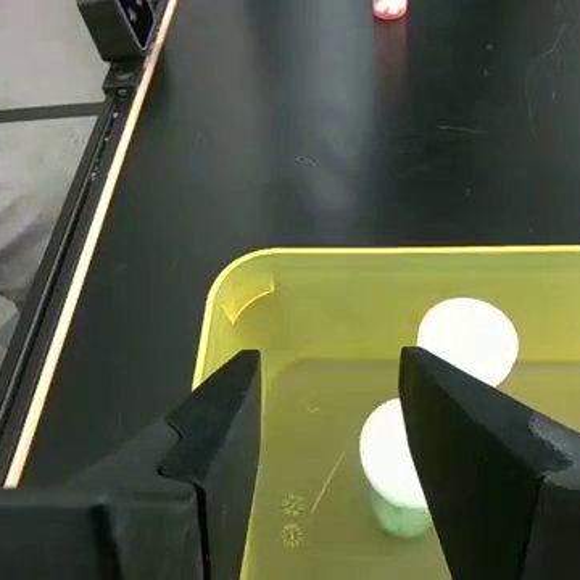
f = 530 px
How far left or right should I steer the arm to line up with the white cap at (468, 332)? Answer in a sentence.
Lining my fingers up with the white cap at (468, 332) takes a sideways move of 3.5 centimetres to the right.
